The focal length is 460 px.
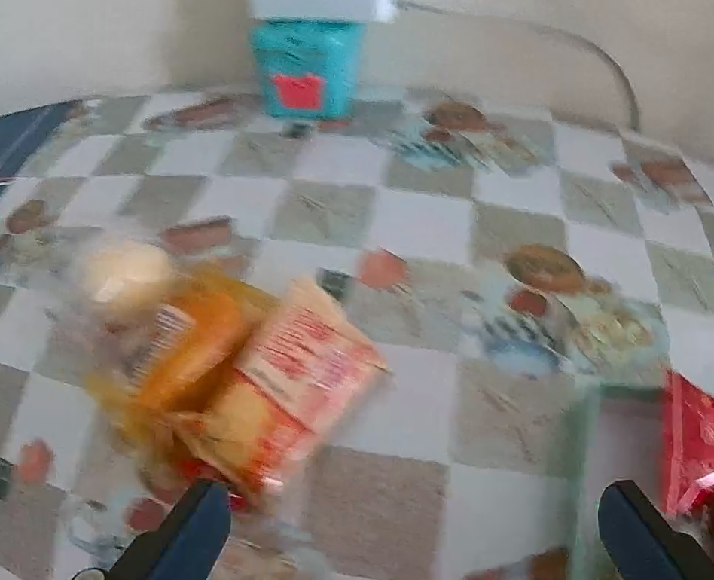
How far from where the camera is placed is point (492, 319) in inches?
10.21

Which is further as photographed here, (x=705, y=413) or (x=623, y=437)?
(x=623, y=437)

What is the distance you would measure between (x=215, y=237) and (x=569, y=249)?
0.24m

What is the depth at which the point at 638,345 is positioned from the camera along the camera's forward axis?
0.804ft

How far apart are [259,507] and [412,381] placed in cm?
10.2

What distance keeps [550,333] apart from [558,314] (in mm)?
16

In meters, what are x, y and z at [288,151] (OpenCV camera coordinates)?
(-0.057, -0.112, 0.362)

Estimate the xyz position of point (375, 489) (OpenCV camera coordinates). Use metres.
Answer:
(0.007, 0.095, 0.206)

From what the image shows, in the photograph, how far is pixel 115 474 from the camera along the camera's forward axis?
8.37 inches

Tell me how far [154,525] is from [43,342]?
15.7cm

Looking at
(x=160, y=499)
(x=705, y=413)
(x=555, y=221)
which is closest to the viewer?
(x=705, y=413)

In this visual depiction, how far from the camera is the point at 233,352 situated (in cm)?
21.9

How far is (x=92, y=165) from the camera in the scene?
1.239 feet

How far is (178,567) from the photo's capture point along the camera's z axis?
0.248ft

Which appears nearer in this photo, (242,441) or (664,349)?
(242,441)

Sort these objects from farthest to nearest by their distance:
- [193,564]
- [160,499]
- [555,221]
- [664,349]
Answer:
[555,221] → [664,349] → [160,499] → [193,564]

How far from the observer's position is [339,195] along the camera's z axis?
12.82 inches

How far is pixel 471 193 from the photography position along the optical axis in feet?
1.06

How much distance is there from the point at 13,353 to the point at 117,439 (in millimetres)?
124

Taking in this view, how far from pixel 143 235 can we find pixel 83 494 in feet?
0.60

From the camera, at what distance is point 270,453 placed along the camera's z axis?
19.1 cm

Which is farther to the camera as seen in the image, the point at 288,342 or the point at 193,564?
the point at 288,342

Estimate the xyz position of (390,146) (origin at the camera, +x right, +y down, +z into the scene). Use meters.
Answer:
(0.025, -0.116, 0.360)
